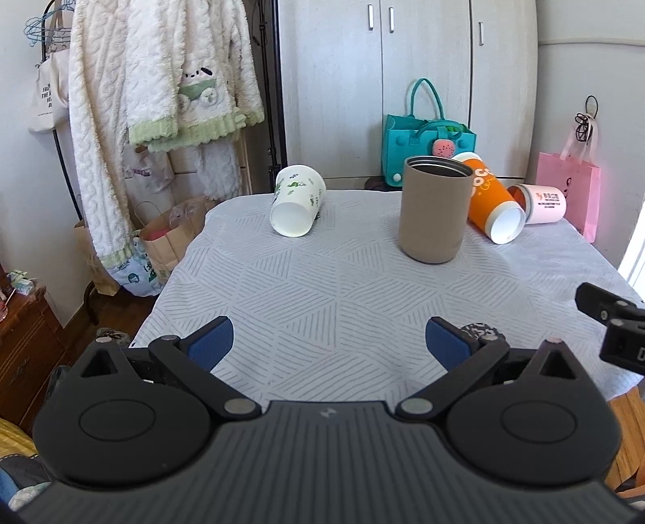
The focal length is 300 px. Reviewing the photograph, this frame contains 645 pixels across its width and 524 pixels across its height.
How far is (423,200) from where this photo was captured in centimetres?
28.6

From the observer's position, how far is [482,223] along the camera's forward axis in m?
0.356

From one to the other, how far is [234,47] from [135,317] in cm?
115.1

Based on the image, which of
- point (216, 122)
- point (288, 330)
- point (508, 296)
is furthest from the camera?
point (216, 122)

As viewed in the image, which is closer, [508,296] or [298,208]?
[508,296]

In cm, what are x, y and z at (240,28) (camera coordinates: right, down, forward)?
(-27.0, -69.4, 73.4)

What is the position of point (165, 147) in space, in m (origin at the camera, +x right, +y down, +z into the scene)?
(-0.405, -0.255, 0.651)

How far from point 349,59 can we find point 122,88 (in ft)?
2.399

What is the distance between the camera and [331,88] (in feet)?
3.040

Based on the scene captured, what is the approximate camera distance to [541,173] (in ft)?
2.997

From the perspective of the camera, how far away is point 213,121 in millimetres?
671

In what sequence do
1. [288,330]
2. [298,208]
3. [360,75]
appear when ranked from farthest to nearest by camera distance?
[360,75]
[298,208]
[288,330]

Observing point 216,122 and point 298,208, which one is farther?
point 216,122

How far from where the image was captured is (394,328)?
24.4 centimetres

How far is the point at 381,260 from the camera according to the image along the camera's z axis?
0.329m

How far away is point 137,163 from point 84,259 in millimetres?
559

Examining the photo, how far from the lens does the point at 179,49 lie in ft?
1.667

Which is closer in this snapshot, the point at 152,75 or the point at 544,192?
the point at 544,192

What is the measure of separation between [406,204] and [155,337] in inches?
11.00

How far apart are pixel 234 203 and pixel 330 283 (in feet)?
0.804

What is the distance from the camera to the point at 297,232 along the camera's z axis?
1.224 feet

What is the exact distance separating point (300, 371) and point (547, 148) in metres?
1.316

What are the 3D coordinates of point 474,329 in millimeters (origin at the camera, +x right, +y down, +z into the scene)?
(131, 71, 236)
